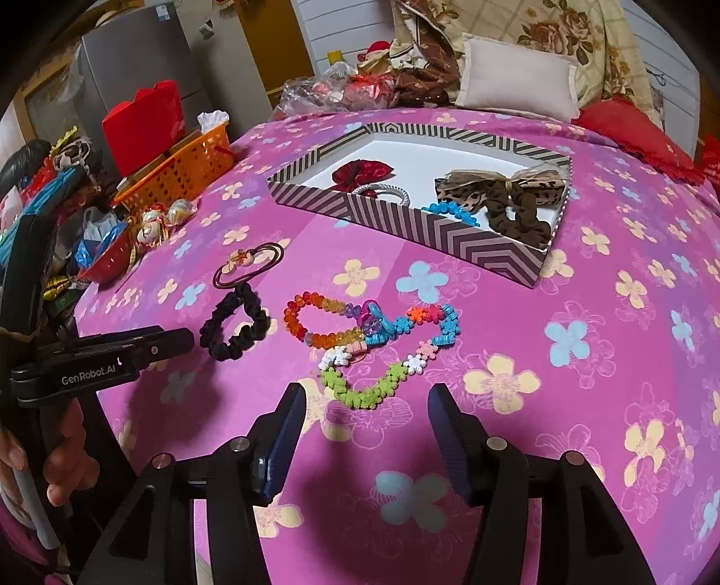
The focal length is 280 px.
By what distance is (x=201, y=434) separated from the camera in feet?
0.541

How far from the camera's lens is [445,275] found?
20.3 centimetres

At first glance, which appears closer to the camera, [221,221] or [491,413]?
[491,413]

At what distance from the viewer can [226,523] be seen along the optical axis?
0.147ft

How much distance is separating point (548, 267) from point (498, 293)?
5.8cm

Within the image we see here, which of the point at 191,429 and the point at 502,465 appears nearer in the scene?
the point at 502,465

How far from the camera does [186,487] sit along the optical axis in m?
0.061

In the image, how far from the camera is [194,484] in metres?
0.061

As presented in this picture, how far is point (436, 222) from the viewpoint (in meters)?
0.194

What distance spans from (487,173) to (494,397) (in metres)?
0.206

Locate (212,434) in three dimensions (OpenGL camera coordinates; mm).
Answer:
(-106, -81, -163)

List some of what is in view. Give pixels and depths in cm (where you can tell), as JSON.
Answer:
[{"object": "black scrunchie", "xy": [216, 346], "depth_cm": 19.9}, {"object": "flower-bead bracelet", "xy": [360, 396]}, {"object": "orange beaded bracelet", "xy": [314, 335]}, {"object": "striped box", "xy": [450, 234], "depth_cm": 19.4}, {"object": "pillow", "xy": [517, 76]}, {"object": "beige charm", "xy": [238, 261], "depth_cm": 26.9}]

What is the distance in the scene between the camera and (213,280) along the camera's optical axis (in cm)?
26.6

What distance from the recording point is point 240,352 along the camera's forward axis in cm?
19.9

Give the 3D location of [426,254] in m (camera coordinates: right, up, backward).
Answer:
(0.053, 0.054, -0.220)

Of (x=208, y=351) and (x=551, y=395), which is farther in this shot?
(x=208, y=351)

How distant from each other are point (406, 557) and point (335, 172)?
1.302ft

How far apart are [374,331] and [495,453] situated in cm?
11.2
